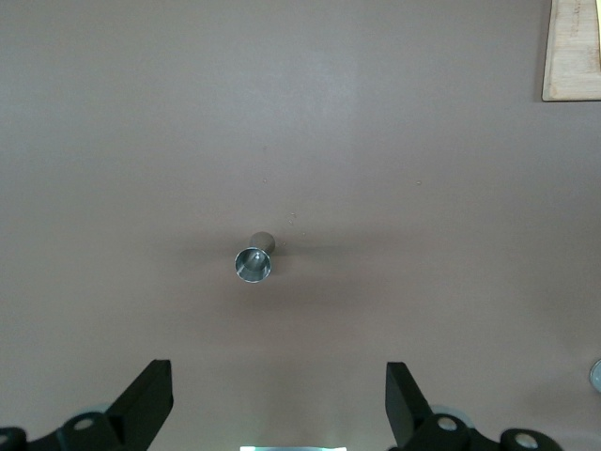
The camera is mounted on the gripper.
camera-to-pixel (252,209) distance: 0.58 m
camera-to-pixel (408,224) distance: 0.59 m
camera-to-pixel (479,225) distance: 0.59 m
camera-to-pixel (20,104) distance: 0.54 m
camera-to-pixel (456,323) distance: 0.63 m
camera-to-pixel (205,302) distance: 0.61 m
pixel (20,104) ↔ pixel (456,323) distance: 0.78 m
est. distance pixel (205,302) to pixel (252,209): 0.18 m
